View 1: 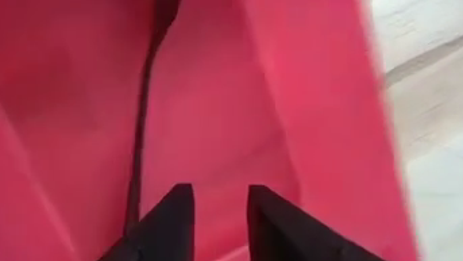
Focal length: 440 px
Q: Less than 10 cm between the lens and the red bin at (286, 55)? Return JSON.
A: {"estimate": false}
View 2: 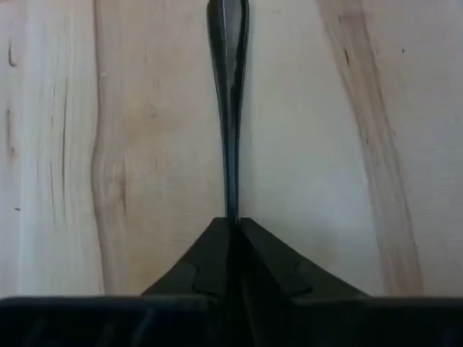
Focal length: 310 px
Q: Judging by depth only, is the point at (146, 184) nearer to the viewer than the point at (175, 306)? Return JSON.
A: {"estimate": false}
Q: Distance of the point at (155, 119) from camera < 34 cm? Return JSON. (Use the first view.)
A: {"estimate": true}
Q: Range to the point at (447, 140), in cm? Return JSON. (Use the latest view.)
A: {"estimate_cm": 11.0}
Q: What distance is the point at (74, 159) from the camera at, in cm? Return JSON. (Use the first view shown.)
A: {"estimate_cm": 17.4}
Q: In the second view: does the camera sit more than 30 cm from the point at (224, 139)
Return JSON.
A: {"estimate": false}
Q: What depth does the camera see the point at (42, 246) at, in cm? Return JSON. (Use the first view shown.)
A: {"estimate_cm": 16.7}
